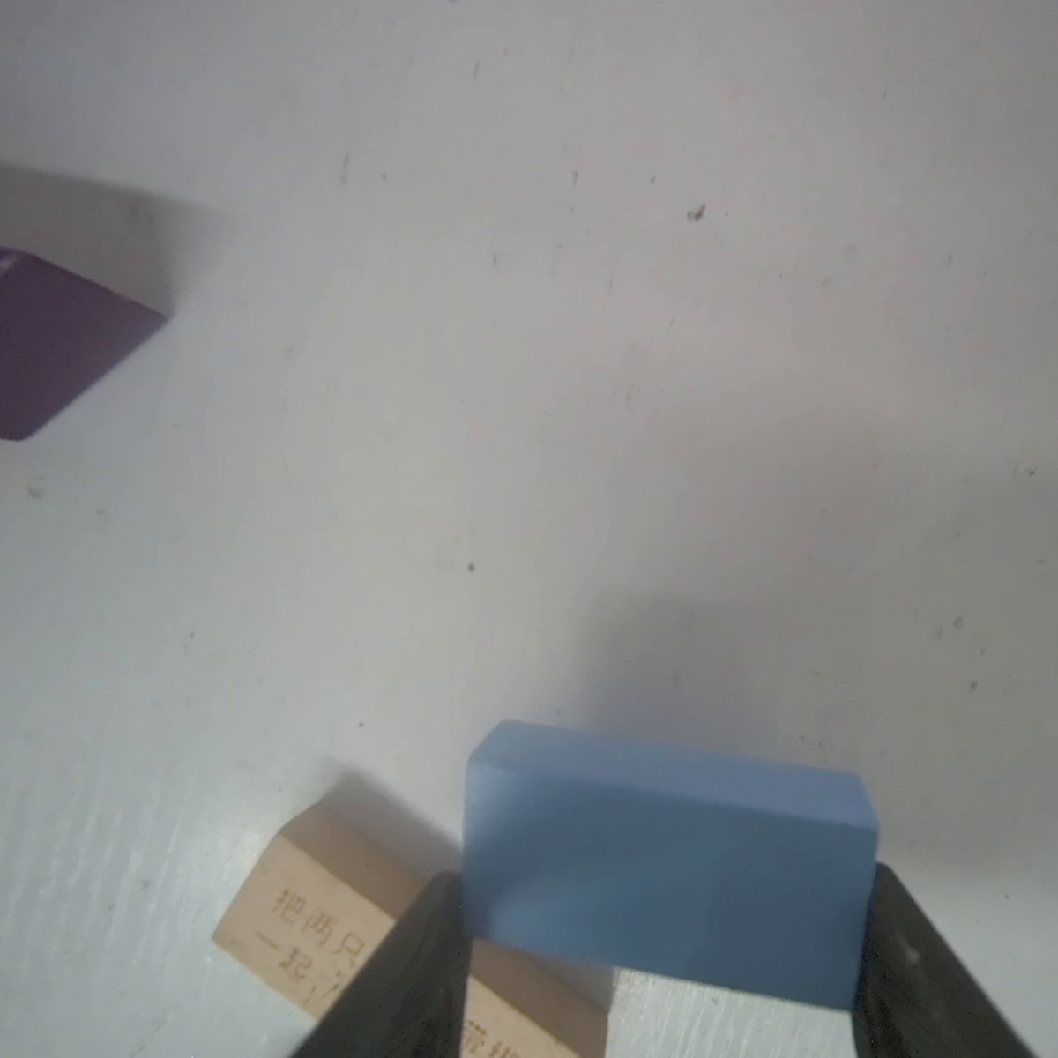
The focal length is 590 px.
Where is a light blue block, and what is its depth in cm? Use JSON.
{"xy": [647, 857], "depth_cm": 8.3}
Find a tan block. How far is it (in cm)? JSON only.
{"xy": [324, 894], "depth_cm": 11.1}
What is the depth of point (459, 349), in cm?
11.6
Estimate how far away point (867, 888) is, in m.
0.079
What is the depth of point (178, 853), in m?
0.120
